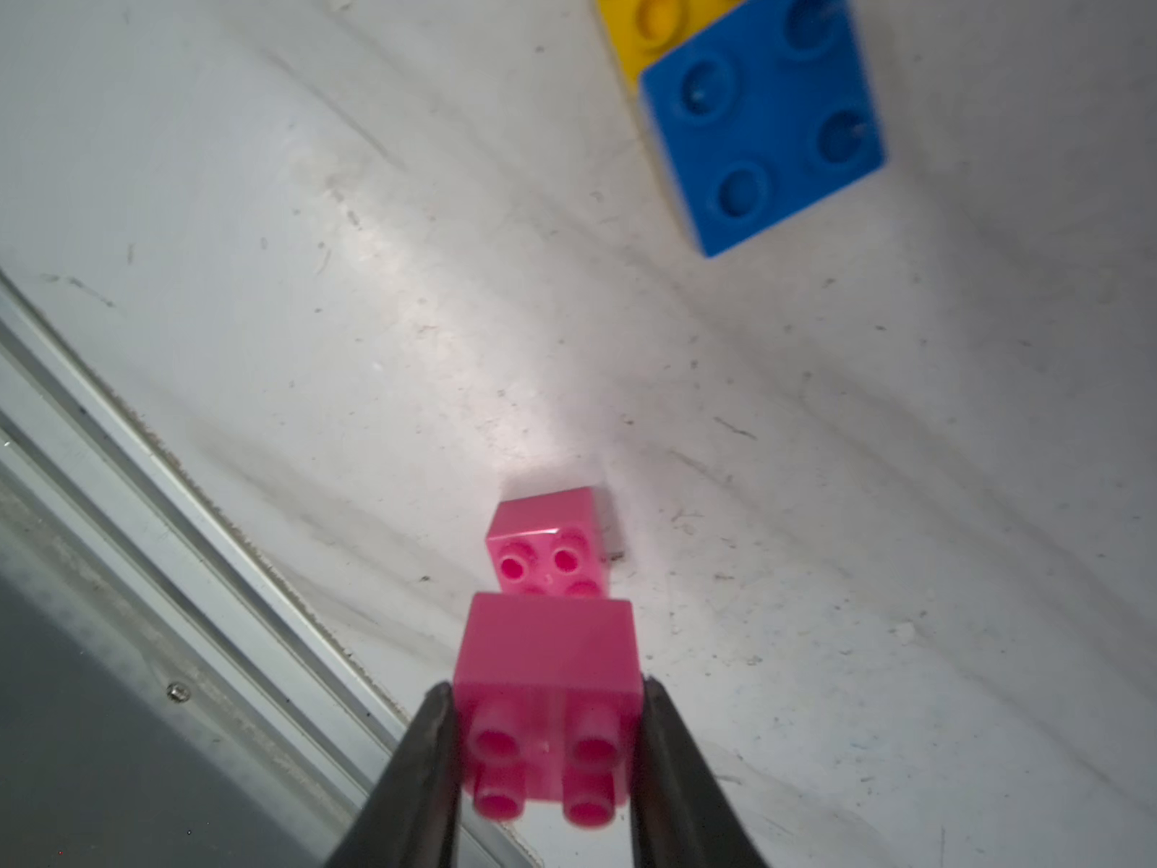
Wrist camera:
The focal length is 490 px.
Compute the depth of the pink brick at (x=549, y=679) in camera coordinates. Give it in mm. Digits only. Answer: 78
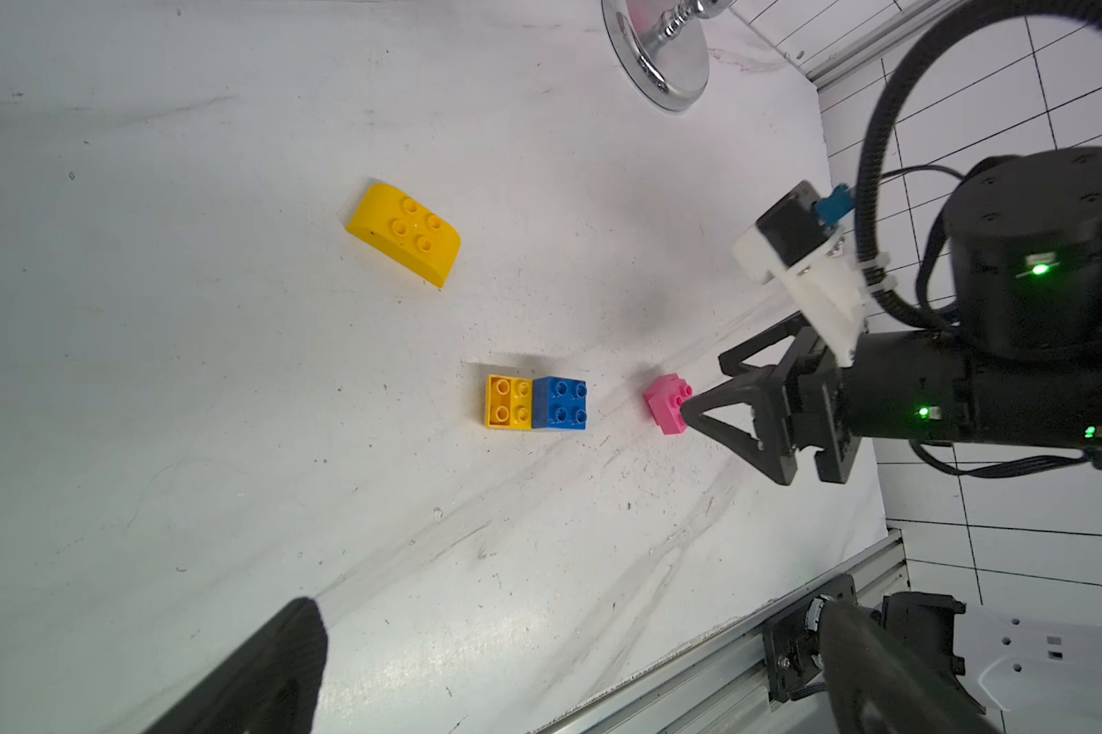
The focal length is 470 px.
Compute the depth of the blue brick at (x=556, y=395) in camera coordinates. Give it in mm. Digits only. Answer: 305
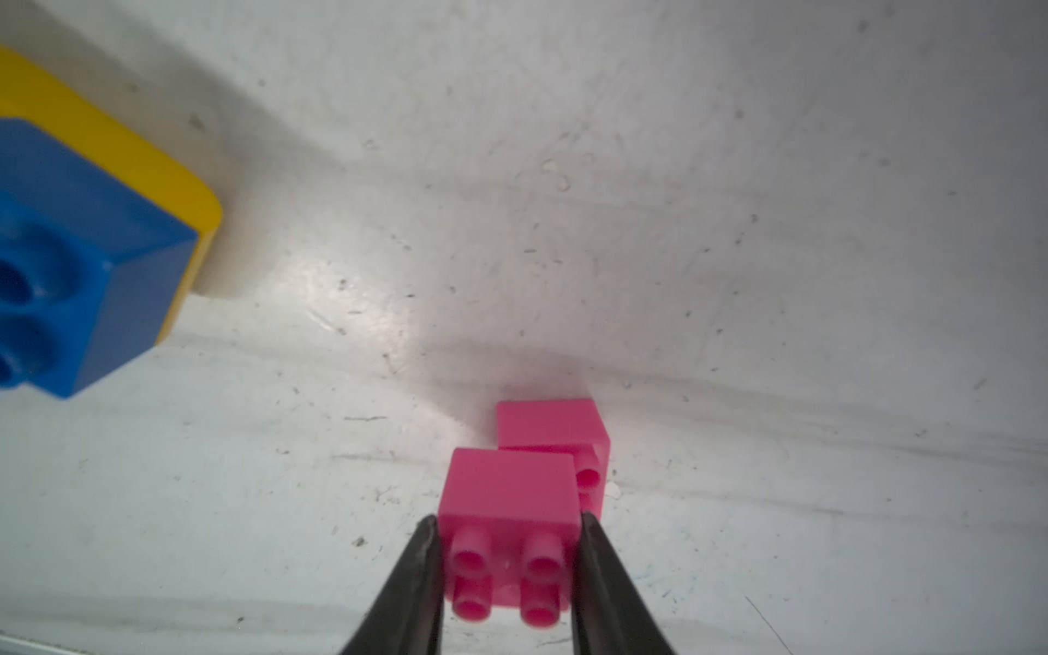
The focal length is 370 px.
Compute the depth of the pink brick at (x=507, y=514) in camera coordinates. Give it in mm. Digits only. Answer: 75
